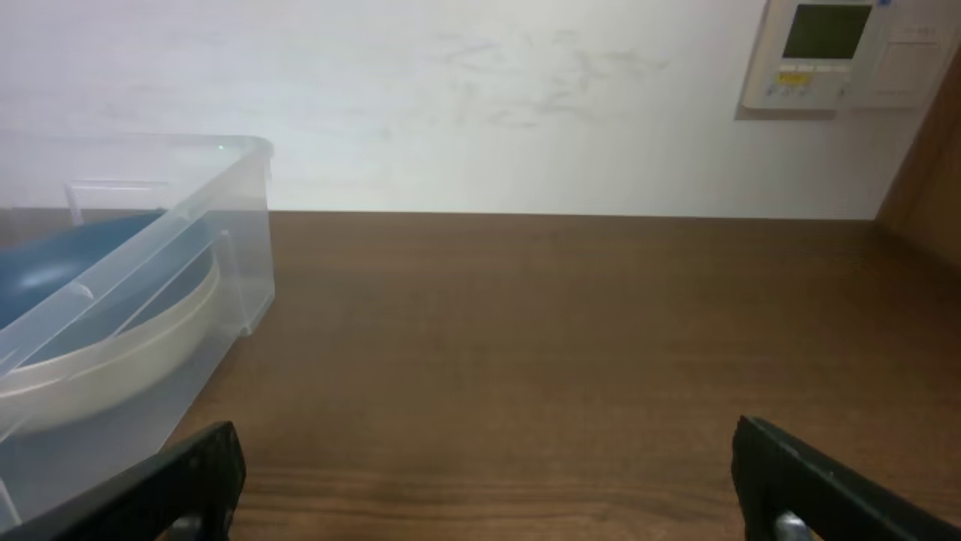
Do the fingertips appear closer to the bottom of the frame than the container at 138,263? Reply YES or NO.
YES
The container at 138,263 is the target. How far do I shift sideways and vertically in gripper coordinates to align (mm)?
165 left, 24 down
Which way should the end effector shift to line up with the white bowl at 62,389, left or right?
left
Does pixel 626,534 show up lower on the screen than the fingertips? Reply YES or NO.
YES
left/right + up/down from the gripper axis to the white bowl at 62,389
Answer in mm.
175 left, 59 down
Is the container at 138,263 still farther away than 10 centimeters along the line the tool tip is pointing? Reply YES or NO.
YES
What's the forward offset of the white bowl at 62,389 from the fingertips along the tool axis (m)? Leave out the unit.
0.090
